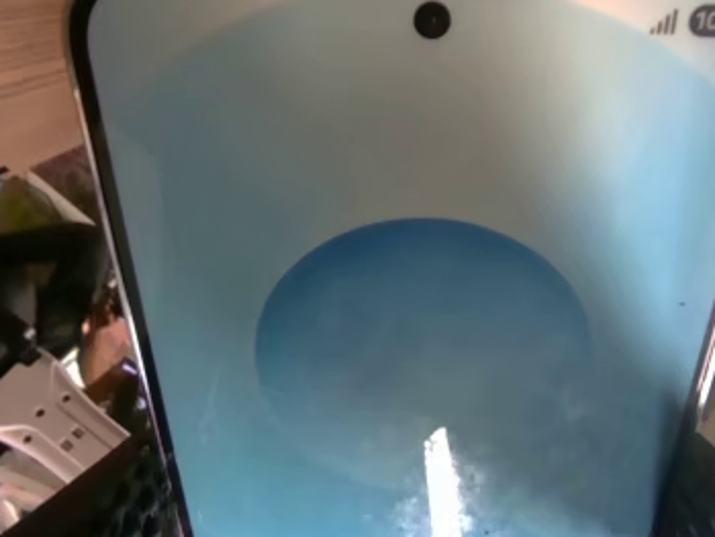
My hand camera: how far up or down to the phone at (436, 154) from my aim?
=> 4.9 centimetres up.
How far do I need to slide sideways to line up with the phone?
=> 0.3 centimetres to the right.
